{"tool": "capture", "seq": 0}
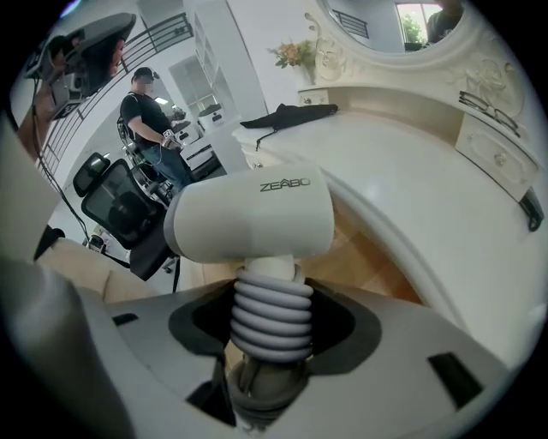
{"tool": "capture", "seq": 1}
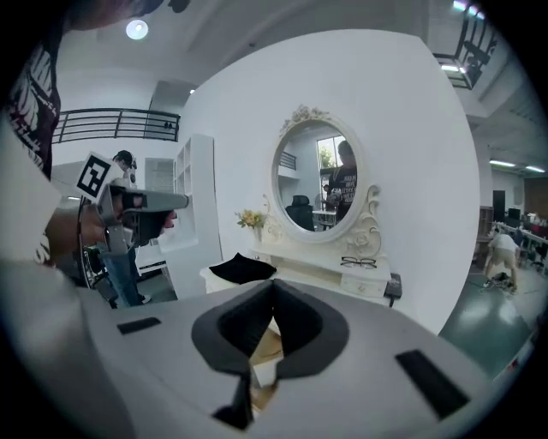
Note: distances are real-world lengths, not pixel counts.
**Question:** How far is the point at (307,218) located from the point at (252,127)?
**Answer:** 28.8in

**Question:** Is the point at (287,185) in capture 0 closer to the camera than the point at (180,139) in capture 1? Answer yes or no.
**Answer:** yes

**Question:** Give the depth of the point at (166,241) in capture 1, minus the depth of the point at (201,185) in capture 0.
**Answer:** 45.0in

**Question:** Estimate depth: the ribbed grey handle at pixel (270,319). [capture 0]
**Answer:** 2.5in

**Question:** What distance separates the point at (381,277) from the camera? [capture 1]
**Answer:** 13.8in

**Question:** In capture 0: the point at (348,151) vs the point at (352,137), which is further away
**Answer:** the point at (352,137)

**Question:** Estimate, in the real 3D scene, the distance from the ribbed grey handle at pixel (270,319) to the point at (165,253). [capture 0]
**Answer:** 37.9in

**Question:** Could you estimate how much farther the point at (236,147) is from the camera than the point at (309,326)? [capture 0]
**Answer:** 40.4in

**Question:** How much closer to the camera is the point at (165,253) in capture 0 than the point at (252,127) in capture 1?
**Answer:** 4.7in

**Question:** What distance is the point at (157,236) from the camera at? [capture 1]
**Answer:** 7.6in

